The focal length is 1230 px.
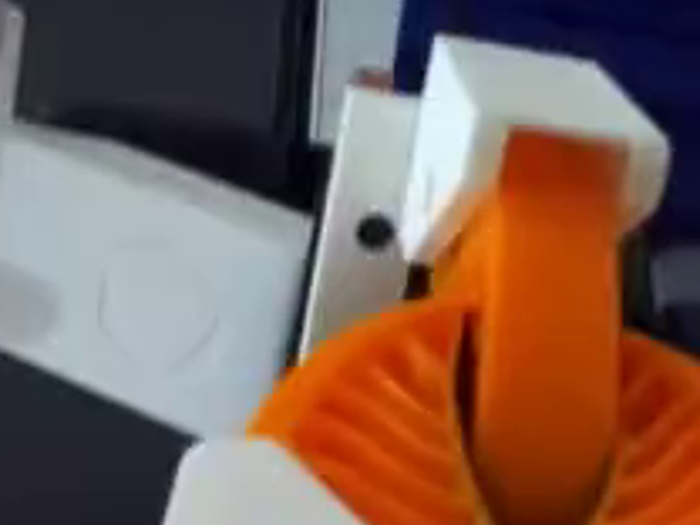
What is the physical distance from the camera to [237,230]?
11.16 inches

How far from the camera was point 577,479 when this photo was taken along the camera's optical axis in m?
0.16

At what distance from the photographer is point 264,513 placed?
14.8 cm

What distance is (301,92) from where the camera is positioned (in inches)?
106.90

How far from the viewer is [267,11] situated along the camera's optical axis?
2.81 metres

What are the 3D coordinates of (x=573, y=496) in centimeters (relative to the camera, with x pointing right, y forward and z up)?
(3.0, 16.3, -3.1)

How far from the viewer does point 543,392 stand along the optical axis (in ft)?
0.55

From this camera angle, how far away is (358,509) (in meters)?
0.15

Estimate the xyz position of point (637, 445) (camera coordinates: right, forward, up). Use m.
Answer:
(0.039, 0.163, -0.025)

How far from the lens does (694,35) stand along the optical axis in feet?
5.12

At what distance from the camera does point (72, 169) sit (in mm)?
300
